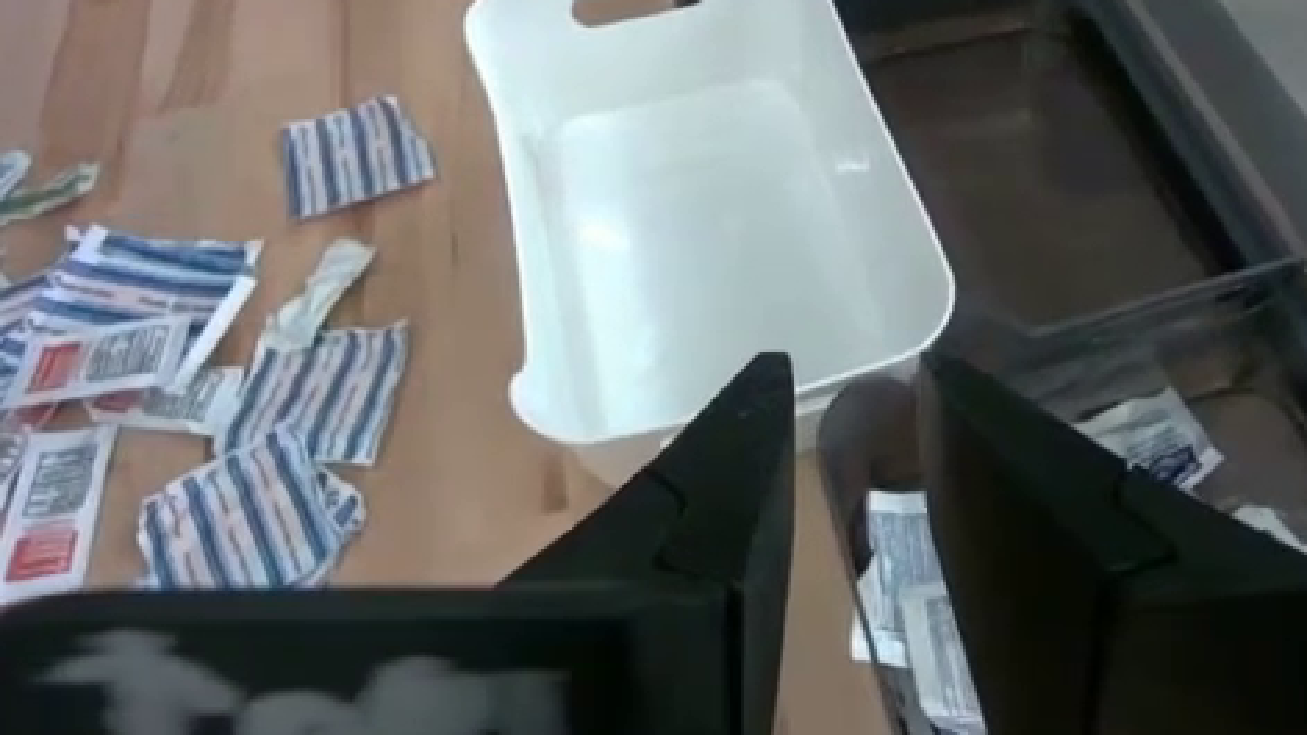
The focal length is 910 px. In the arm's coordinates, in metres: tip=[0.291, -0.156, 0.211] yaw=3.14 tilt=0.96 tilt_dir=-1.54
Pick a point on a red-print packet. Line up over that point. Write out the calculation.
Red-print packet: at (37, 558)
Where the gripper would land: (857, 667)
Error right in the picture ≈ -0.289 m
Error up in the picture ≈ 0.043 m
Picture right, in the arm's axes = (cos(yaw), sin(yaw)) = (cos(3.14), sin(3.14)) = (-1.000, 0.002)
Picture up, in the arm's axes = (-sin(yaw), cos(yaw)) = (-0.002, -1.000)
Move = error right · picture right + error up · picture up = -0.289 · (-1.000, 0.002) + 0.043 · (-0.002, -1.000) = (0.289, -0.044) m
Target = tip + move = (0.291, -0.156) + (0.289, -0.044) = (0.580, -0.200) m
Length of the move = √(0.289² + (-0.044)²) = 0.292 m
Lined up already (within 0.02 m)? 0.292 ≥ 0.02, so no
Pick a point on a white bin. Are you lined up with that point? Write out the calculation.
White bin: at (722, 228)
Where the gripper would land: (857, 667)
Error right in the picture ≈ -0.049 m
Error up in the picture ≈ 0.180 m
Picture right, in the arm's axes = (cos(yaw), sin(yaw)) = (cos(3.14), sin(3.14)) = (-1.000, 0.002)
Picture up, in the arm's axes = (-sin(yaw), cos(yaw)) = (-0.002, -1.000)
Move = error right · picture right + error up · picture up = -0.049 · (-1.000, 0.002) + 0.180 · (-0.002, -1.000) = (0.049, -0.180) m
Target = tip + move = (0.291, -0.156) + (0.049, -0.180) = (0.340, -0.336) m
Length of the move = √(0.049² + (-0.180)²) = 0.187 m
Lined up (within 0.02 m)? 0.187 ≥ 0.02, so no
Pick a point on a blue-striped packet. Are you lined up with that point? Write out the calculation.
Blue-striped packet: at (359, 156)
Where the gripper would land: (857, 667)
Error right in the picture ≈ -0.216 m
Error up in the picture ≈ 0.220 m
Picture right, in the arm's axes = (cos(yaw), sin(yaw)) = (cos(3.14), sin(3.14)) = (-1.000, 0.002)
Picture up, in the arm's axes = (-sin(yaw), cos(yaw)) = (-0.002, -1.000)
Move = error right · picture right + error up · picture up = -0.216 · (-1.000, 0.002) + 0.220 · (-0.002, -1.000) = (0.216, -0.220) m
Target = tip + move = (0.291, -0.156) + (0.216, -0.220) = (0.507, -0.376) m
Length of the move = √(0.216² + (-0.220)²) = 0.308 m
Lined up (within 0.02 m)? 0.308 ≥ 0.02, so no
